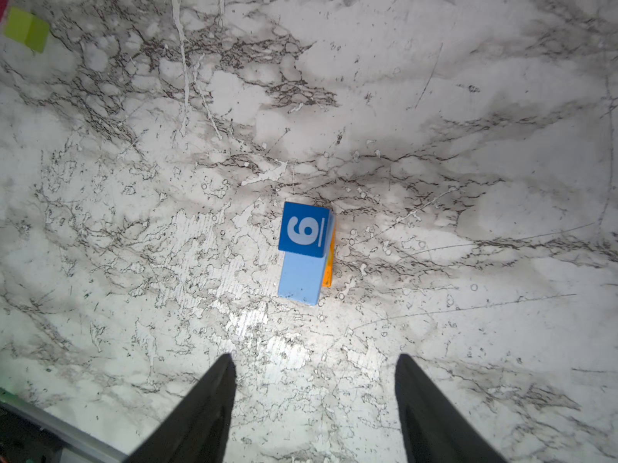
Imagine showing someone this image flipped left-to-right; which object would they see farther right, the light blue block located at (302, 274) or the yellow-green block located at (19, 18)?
The yellow-green block

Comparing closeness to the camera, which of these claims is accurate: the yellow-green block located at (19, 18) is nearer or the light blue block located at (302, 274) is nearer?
The light blue block is nearer

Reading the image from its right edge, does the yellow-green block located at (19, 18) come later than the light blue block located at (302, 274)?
Yes

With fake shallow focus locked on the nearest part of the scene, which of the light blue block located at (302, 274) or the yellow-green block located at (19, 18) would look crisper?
The light blue block

